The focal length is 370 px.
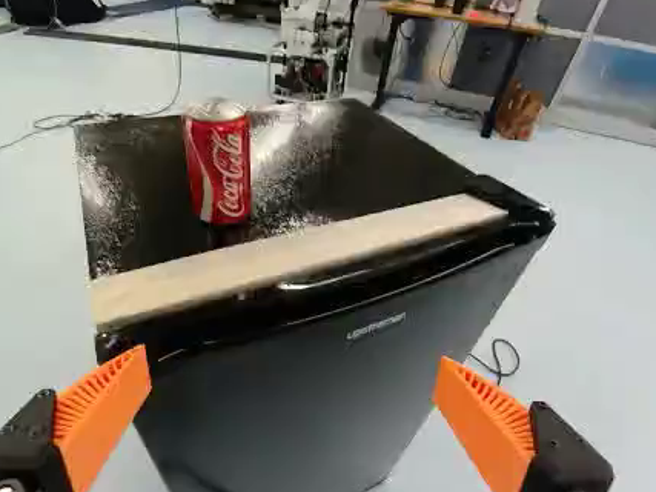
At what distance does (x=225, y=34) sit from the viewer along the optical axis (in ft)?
15.608

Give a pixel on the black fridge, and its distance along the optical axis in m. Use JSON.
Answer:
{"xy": [312, 371], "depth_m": 0.371}

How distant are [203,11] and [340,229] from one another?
681.4 cm

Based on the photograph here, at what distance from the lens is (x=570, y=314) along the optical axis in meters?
1.562

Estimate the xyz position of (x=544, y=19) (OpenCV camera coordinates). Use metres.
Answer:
(1.566, -1.643, 2.967)

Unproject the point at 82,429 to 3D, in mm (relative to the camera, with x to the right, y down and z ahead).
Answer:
(-84, 63, 114)

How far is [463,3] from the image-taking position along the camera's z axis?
109.01 inches

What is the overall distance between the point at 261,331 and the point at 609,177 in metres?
3.122

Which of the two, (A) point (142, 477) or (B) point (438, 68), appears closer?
(A) point (142, 477)

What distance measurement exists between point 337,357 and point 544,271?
169.9cm

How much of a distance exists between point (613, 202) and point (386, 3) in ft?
6.766

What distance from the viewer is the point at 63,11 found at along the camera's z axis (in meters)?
4.333

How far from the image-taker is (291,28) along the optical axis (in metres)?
2.844

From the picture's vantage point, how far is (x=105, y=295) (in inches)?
10.71

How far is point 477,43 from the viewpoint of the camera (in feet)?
10.442

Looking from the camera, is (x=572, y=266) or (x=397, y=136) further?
(x=572, y=266)

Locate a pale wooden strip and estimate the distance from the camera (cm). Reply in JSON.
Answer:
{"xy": [304, 257], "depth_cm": 33.5}

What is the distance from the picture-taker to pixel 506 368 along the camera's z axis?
130.1 cm

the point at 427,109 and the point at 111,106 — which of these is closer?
the point at 111,106

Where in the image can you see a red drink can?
(217,163)
